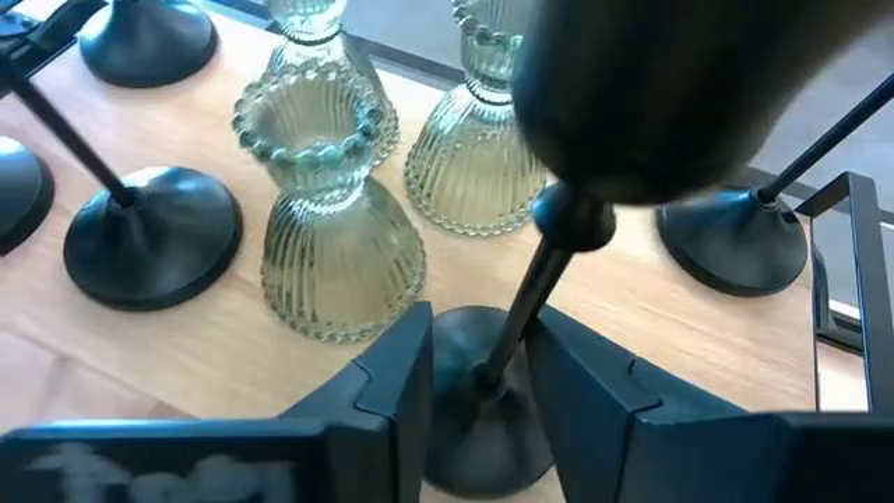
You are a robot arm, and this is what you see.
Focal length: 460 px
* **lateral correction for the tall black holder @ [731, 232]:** Right.
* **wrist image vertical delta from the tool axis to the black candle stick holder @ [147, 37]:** Up 7.6 cm.
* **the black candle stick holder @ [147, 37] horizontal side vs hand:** Left.
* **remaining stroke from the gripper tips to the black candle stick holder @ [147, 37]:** 16.3 cm.
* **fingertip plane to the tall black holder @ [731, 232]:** 9.1 cm.
